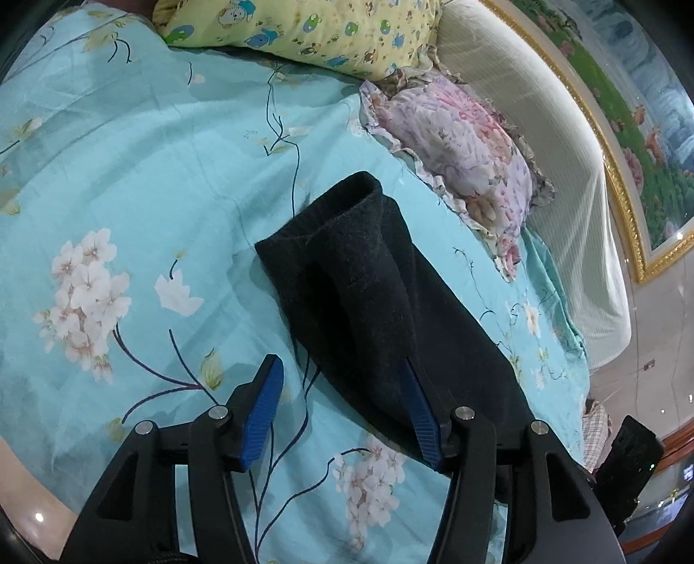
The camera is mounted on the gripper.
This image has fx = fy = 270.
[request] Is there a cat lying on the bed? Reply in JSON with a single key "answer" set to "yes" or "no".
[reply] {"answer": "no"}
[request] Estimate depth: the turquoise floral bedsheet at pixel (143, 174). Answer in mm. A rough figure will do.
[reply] 116 millimetres
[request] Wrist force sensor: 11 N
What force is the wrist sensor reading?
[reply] The wrist force sensor reads 11 N.
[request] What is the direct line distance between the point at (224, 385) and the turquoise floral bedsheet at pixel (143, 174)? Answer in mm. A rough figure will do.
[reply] 131 millimetres
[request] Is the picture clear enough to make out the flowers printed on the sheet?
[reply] Yes, the picture is clear enough for the printed flowers to be seen easily.
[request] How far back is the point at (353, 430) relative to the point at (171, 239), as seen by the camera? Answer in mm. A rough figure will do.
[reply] 26 millimetres
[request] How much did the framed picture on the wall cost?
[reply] I can't tell what the framed picture cost from a photo.
